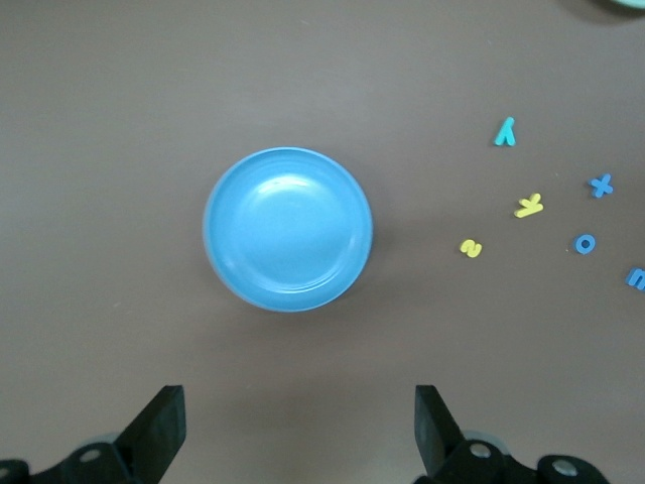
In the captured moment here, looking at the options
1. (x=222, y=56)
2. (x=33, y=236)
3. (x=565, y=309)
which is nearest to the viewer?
(x=222, y=56)

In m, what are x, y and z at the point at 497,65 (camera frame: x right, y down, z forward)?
(0.201, -0.213, 0.455)

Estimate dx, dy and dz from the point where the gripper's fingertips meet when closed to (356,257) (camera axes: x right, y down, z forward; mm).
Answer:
(47, -49, 312)

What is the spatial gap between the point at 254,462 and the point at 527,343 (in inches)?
16.23

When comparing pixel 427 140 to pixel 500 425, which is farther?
pixel 500 425

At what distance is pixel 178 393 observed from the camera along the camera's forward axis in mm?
144

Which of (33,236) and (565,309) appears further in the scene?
(565,309)

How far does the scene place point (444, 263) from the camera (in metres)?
0.499

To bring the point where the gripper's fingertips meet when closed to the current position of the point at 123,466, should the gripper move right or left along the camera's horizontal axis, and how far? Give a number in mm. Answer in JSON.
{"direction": "left", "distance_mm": 42}

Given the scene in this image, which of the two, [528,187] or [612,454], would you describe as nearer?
[528,187]

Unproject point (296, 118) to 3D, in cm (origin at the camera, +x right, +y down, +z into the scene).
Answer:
(-3.4, -15.1, 46.1)

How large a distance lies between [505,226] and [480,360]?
18.4 centimetres

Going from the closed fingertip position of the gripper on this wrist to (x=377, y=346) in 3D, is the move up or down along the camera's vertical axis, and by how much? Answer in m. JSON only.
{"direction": "down", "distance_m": 0.070}

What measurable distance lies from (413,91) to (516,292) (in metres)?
0.289

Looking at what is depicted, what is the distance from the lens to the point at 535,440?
1.808 ft

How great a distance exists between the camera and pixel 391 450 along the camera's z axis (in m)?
0.549

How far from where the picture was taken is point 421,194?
48.2cm

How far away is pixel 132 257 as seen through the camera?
1.604 feet

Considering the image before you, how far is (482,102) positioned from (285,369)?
41.8 cm

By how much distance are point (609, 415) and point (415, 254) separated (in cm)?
37.0

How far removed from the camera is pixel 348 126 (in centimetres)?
46.4

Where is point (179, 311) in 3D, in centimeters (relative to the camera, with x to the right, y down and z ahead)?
(-18.8, 8.4, 50.4)

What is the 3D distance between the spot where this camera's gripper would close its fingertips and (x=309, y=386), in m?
0.385

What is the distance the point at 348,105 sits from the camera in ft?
1.509

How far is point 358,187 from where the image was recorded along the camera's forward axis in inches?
17.71

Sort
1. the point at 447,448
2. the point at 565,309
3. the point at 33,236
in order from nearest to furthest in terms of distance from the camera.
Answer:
the point at 447,448 → the point at 33,236 → the point at 565,309

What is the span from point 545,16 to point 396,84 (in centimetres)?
18.6
